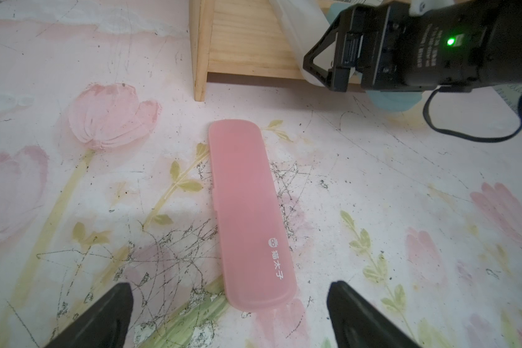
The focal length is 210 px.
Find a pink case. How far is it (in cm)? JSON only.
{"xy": [260, 279], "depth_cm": 20.8}
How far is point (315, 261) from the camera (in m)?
0.24
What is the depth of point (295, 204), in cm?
27.2
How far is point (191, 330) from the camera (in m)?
0.20
